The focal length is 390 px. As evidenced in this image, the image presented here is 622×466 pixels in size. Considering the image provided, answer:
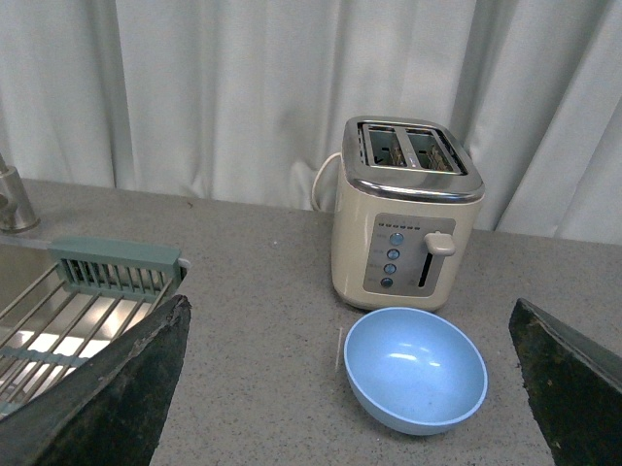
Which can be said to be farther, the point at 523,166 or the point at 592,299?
the point at 523,166

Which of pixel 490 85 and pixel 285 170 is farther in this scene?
pixel 285 170

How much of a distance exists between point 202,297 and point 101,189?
1.204 ft

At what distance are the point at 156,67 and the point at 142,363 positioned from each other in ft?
2.03

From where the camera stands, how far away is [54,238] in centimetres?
59.3

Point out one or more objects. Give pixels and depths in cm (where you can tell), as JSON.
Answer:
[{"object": "blue bowl", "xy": [415, 367], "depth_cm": 42.1}, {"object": "wire rack", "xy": [68, 311]}, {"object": "tap", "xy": [12, 199]}]

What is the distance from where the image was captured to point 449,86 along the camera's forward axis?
54.2 centimetres

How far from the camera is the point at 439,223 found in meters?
0.40

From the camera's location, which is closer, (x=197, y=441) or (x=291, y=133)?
(x=197, y=441)

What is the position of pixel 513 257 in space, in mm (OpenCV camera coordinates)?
(325, 30, 619)

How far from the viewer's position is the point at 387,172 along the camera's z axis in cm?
41.5

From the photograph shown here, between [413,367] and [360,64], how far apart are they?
1.363 feet

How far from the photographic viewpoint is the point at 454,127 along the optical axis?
60.5 centimetres

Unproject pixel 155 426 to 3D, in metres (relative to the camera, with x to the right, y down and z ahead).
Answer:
(-0.033, 0.041, 0.083)

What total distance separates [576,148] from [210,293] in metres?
0.56

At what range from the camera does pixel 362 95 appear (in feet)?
1.90

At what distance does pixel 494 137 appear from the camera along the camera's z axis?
1.884 ft

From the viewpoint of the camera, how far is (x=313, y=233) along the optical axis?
63.5cm
